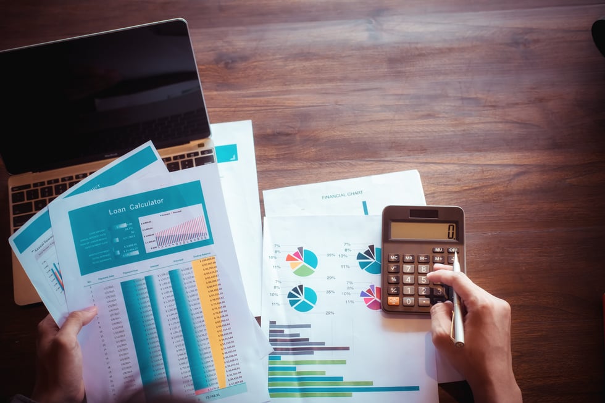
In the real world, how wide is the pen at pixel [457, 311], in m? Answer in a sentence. A grasp on the pen at pixel [457, 311] requires a jaw opening of about 0.008 m.
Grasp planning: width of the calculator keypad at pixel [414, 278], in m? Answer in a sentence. To grasp the calculator keypad at pixel [414, 278], the gripper must open about 0.093 m.
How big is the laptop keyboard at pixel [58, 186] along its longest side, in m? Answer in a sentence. At its longest, the laptop keyboard at pixel [58, 186] measures roughly 0.271 m.
